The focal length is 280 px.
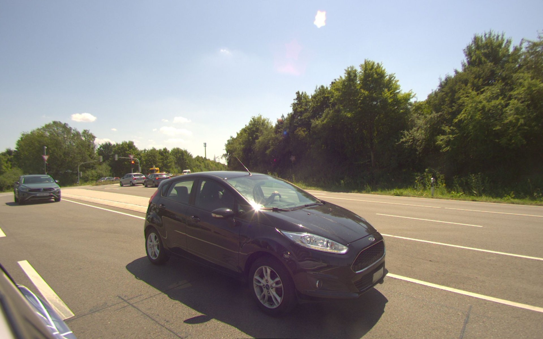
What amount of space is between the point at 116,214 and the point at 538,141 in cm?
2363

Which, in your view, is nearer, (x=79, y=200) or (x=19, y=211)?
(x=19, y=211)

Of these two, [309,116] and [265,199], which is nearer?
[265,199]

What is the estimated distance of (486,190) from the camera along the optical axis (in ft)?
49.7

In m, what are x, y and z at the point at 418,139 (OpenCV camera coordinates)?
(11.65, -2.21, 21.70)

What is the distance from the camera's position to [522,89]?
1563cm

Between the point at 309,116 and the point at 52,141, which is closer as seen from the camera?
the point at 309,116

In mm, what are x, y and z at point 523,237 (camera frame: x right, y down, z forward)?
(5714, 1493, 6289)

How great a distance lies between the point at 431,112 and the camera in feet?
75.2

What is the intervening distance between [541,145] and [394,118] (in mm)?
9776

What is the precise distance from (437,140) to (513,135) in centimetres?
570

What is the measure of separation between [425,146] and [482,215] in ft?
41.8

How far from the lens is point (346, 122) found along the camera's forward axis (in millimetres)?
24943

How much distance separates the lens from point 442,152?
1970 cm

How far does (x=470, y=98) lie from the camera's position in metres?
18.9

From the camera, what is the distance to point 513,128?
16121 millimetres

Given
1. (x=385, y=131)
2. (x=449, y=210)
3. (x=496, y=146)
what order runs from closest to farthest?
(x=449, y=210)
(x=496, y=146)
(x=385, y=131)

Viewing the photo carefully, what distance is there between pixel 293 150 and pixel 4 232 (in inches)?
1112

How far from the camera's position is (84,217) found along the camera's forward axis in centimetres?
977

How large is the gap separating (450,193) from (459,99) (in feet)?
21.3

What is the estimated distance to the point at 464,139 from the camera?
61.2 feet

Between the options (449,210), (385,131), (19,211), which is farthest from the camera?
(385,131)

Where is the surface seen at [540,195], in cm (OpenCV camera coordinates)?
(1451, 138, 1501)
